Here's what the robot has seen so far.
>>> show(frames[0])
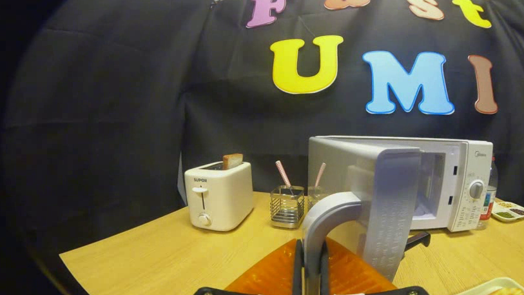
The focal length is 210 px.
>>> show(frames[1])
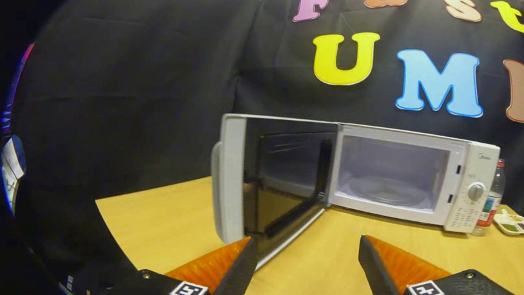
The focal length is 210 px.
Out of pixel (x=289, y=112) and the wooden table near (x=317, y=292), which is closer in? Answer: wooden table near (x=317, y=292)
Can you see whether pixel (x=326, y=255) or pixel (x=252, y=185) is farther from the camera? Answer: pixel (x=326, y=255)
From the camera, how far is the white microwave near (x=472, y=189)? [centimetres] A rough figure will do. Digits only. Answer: 25
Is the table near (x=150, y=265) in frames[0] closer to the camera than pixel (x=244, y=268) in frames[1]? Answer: no
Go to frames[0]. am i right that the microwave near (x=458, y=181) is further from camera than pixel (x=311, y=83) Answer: no
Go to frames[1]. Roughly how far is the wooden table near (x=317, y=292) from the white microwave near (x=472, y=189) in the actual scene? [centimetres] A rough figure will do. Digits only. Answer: 38
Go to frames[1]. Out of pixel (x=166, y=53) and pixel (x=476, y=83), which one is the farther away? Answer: pixel (x=166, y=53)
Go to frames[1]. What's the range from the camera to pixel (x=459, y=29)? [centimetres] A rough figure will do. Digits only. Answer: 44
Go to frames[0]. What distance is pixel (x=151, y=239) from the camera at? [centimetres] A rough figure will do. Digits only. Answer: 39
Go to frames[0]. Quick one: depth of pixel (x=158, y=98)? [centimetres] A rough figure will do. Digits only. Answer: 84
